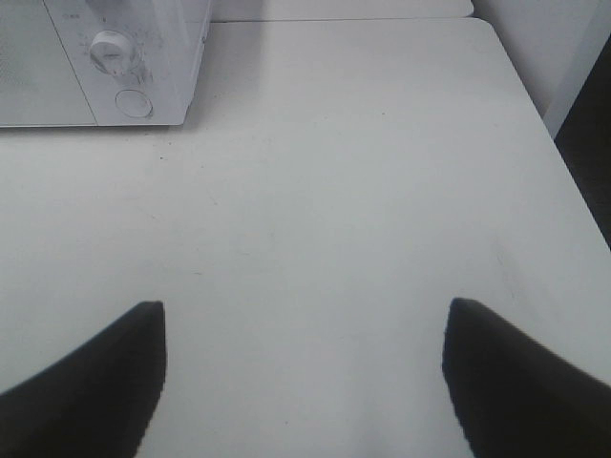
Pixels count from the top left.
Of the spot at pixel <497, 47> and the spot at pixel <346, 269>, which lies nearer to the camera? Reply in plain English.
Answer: That would be the spot at pixel <346, 269>.
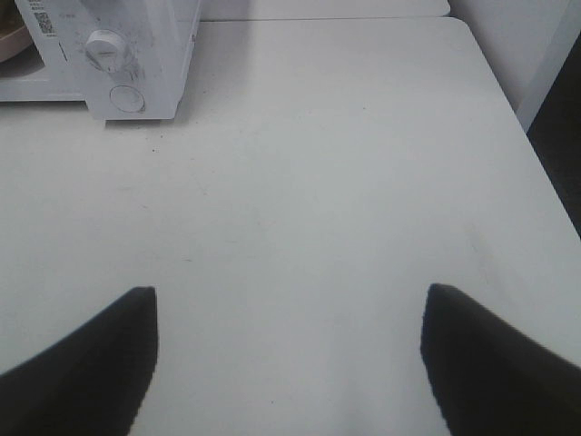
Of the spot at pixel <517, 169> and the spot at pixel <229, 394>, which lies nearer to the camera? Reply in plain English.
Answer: That would be the spot at pixel <229, 394>.
